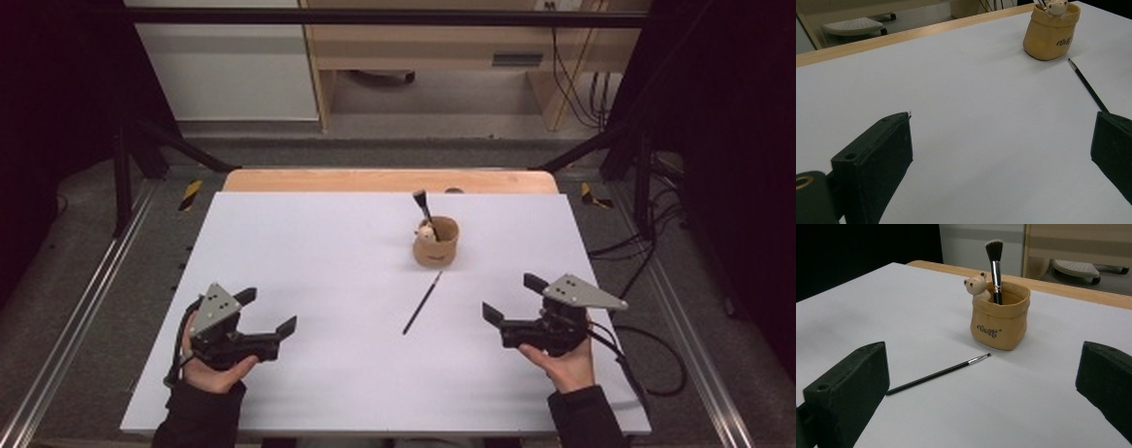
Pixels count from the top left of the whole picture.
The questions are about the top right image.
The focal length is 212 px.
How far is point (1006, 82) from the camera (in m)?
0.32
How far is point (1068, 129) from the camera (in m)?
0.25
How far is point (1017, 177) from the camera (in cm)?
20.7
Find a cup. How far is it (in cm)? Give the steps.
Location: (1051, 32)
Opposite edges: (1029, 23), (1073, 36)
Size in the image = √((1073 - 1029)² + (36 - 23)²) = 46 px
Actual size ≈ 7.7 cm
Depth = focal length · actual size / size in the image = 212 · 7.7 / 46 = 35.5 cm
